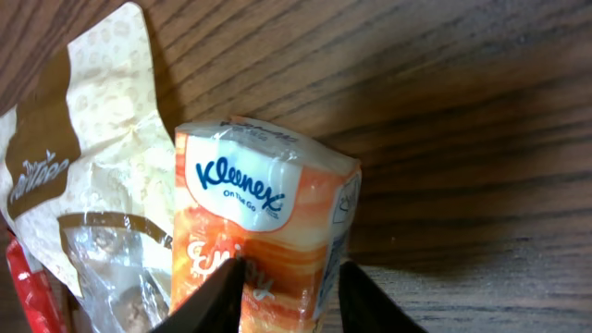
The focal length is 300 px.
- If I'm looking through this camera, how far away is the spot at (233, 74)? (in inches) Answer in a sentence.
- The spot at (233, 74) is at a depth of 4.1 in.
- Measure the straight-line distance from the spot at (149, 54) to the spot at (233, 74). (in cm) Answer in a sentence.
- Between the spot at (149, 54) and the spot at (233, 74), the distance is 3.2 cm.
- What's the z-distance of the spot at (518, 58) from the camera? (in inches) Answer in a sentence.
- Seen from the camera, the spot at (518, 58) lies at a depth of 2.8 in.
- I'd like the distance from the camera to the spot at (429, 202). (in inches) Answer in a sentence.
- From the viewpoint of this photo, the spot at (429, 202) is 3.5 in away.
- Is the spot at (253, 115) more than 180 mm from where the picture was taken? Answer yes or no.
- no
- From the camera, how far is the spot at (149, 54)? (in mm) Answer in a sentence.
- Relative to the camera, the spot at (149, 54) sits at a depth of 107 mm.
